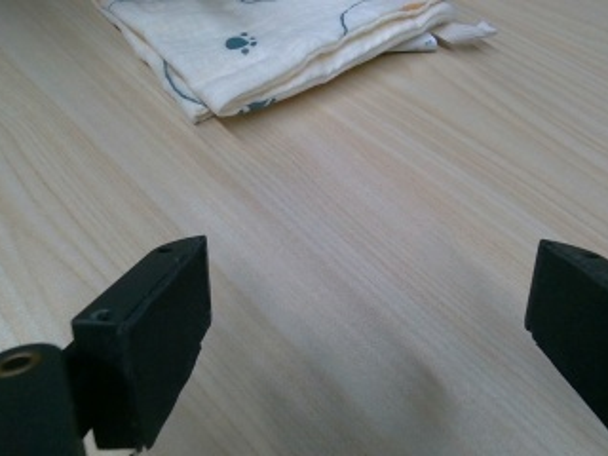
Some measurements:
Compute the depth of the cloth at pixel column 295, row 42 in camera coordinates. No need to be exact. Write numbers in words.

Eighteen centimetres

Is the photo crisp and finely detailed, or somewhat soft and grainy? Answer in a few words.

Somewhat soft and grainy

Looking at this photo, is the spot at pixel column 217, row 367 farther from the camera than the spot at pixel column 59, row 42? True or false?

False

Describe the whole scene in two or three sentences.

A folded, pale fabric item with dark paw prints and curving lines lies on a light wood-grain surface near the top of the view. Two black gripper fingers reach in from the left and right sides. The surface between the fingers is empty.

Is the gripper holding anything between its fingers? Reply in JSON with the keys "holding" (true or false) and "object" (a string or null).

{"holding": false, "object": null}

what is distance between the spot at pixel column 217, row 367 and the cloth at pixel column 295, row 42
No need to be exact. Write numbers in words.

Fourteen centimetres

